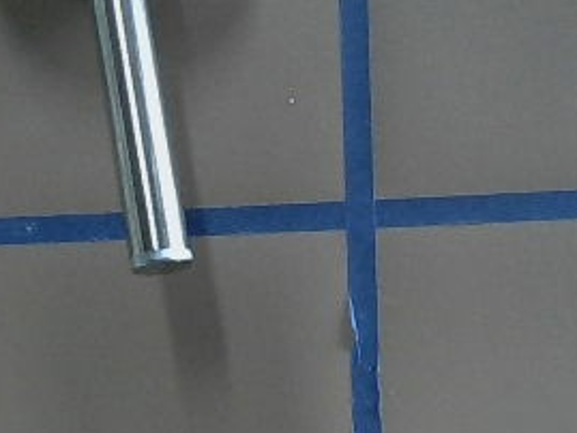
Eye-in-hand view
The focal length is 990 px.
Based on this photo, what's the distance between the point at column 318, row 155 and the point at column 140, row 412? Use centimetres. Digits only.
11
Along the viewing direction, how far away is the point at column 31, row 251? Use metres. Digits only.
0.36
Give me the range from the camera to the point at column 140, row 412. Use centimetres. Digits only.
35
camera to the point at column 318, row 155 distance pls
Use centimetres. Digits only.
35
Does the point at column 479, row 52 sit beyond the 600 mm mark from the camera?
no
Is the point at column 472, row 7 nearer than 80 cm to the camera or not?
yes
